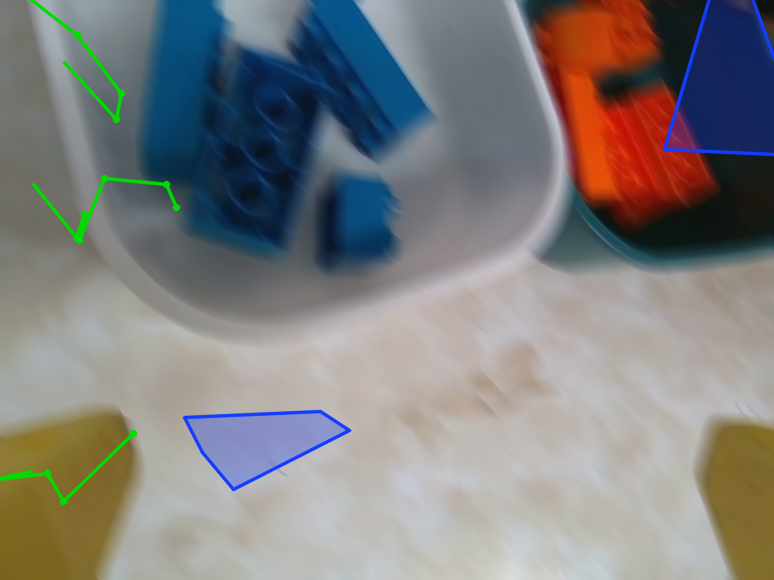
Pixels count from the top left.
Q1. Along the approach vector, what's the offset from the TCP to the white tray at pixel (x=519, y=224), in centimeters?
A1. 12.7 centimetres

